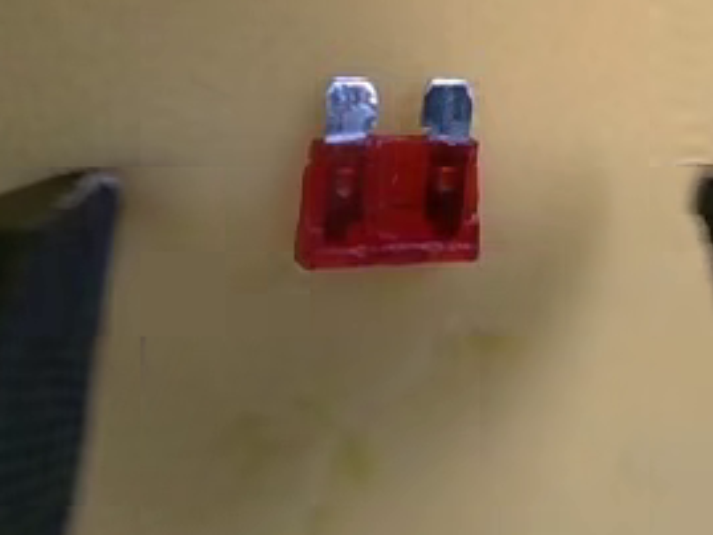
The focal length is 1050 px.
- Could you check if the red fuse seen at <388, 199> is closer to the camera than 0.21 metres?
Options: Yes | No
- Yes
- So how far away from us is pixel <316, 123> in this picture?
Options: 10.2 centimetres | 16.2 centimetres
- 10.2 centimetres
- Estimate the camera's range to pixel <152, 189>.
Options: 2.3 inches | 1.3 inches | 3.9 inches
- 3.9 inches
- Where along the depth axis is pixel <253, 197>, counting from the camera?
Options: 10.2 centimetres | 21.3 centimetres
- 10.2 centimetres
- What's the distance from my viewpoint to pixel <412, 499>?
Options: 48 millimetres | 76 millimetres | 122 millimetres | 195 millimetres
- 122 millimetres
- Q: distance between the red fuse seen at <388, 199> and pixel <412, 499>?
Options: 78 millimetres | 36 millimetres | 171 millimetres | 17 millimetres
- 36 millimetres
